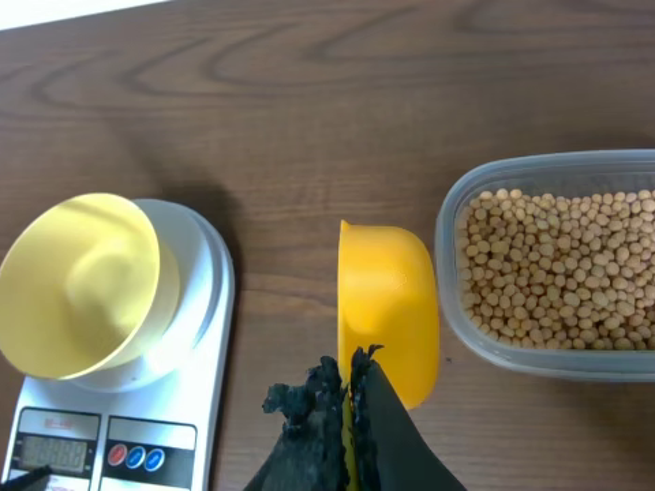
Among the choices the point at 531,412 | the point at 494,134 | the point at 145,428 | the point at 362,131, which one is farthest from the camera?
the point at 362,131

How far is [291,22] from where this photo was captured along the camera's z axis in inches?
17.02

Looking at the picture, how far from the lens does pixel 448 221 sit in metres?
0.25

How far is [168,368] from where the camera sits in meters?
0.30

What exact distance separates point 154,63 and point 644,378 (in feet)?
1.57

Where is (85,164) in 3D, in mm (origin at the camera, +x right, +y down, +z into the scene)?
(-231, -78, 423)

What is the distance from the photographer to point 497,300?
0.778ft

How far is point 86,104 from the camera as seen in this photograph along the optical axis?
1.486 ft

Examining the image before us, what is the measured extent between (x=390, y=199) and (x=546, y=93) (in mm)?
151

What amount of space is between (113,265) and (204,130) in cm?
15.2

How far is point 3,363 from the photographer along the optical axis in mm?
363

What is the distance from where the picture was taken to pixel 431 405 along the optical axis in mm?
281

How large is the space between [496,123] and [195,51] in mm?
301

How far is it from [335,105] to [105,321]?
0.25 metres

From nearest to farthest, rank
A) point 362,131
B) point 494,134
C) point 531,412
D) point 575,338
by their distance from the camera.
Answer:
point 575,338, point 531,412, point 494,134, point 362,131

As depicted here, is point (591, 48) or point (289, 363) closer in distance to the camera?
point (289, 363)

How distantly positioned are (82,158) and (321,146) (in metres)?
0.24

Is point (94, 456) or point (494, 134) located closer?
point (94, 456)

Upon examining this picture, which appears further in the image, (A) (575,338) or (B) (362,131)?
(B) (362,131)

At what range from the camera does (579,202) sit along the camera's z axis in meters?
0.26

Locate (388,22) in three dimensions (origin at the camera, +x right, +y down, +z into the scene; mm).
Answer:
(56, -206, 406)

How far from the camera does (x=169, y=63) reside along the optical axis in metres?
0.45

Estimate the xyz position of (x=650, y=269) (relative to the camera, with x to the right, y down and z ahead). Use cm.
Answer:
(17.8, 1.3, 24.0)
